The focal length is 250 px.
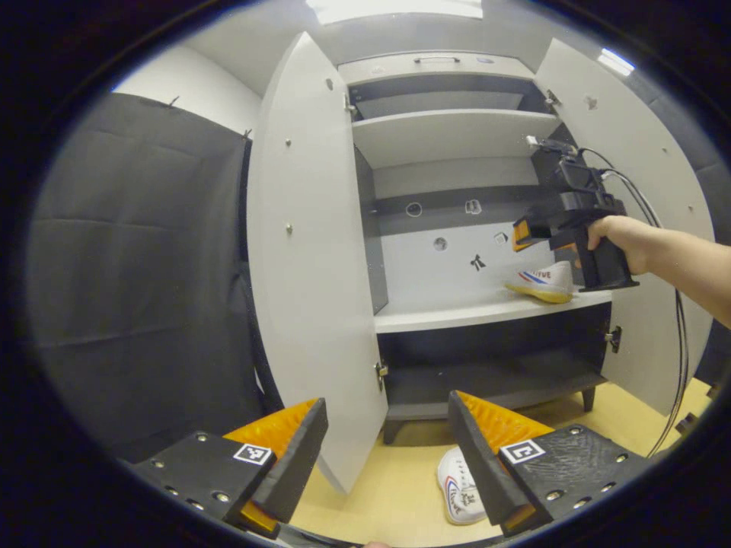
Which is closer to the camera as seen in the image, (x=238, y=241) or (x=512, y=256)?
(x=512, y=256)

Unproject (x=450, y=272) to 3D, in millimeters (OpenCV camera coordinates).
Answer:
(221, -6, 607)

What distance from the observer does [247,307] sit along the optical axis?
79.5 centimetres

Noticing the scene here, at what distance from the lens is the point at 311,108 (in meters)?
0.258

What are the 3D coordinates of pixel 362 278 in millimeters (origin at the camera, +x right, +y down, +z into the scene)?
(-5, 7, 380)

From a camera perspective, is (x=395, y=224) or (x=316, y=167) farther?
(x=395, y=224)

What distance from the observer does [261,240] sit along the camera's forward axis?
6.74 inches

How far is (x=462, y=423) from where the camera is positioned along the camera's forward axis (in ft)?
0.333

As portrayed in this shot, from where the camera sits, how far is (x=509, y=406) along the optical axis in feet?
1.031

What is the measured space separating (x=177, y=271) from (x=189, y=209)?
0.312 m

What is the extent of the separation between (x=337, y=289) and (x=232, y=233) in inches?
29.19

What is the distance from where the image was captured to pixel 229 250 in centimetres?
82.1

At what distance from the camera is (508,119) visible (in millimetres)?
356

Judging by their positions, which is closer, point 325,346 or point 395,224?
point 325,346

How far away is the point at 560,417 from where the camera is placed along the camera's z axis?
0.315 m

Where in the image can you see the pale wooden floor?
(380, 495)

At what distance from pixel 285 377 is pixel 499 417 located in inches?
6.23

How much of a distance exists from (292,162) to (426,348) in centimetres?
58.5
